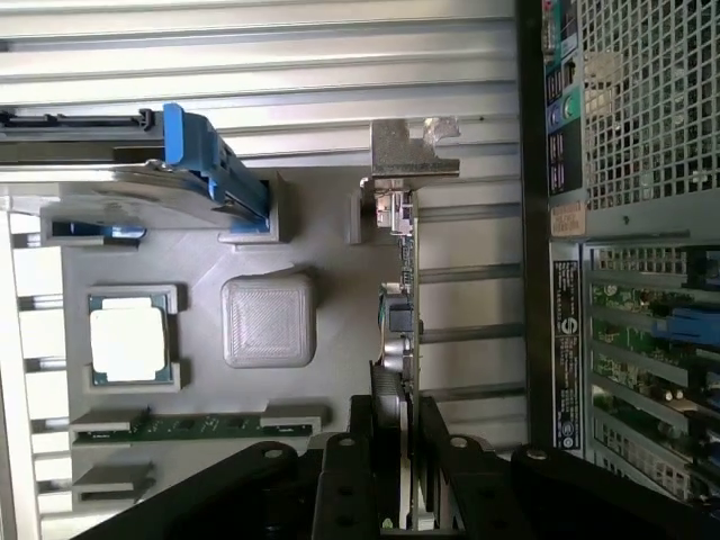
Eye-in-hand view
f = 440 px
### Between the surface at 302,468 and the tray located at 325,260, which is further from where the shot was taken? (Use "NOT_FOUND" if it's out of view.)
The tray located at 325,260, by depth.

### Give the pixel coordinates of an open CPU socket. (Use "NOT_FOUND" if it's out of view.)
NOT_FOUND

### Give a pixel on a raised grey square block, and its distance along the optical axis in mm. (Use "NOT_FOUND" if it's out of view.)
267,321, 138 millimetres

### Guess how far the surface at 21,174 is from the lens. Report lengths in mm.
Approximately 125 millimetres.

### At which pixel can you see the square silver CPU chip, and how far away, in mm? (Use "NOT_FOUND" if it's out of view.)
129,342, 258 millimetres

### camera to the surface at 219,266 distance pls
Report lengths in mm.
The camera is 276 millimetres from the surface at 219,266.

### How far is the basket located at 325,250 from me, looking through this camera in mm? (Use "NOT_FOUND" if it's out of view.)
NOT_FOUND

